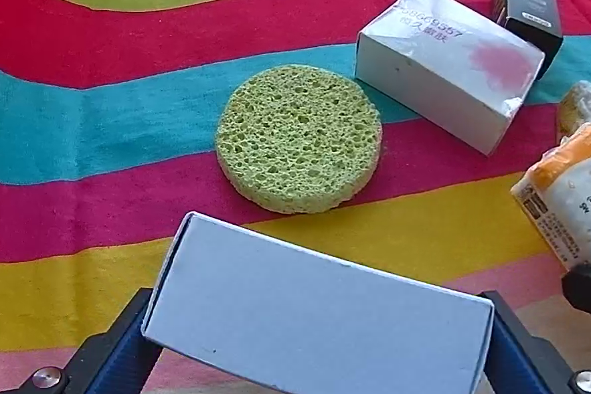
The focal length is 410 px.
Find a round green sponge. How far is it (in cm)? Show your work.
Position in the image: (296, 131)
Opposite edges: (215, 139), (380, 139)
Size in pixels = 380 - 215 = 165 px
Actual size ≈ 7.6 cm
Distance from the camera = focal length * actual size / size in pixels = 410 * 7.6 / 165 = 18.9 cm
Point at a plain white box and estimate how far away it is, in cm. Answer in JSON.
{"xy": [307, 324], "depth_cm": 9.0}
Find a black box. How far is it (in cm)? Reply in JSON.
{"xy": [523, 5], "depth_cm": 21.5}
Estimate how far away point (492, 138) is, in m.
0.190
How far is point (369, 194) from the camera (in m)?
0.192
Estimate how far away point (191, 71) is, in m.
0.229
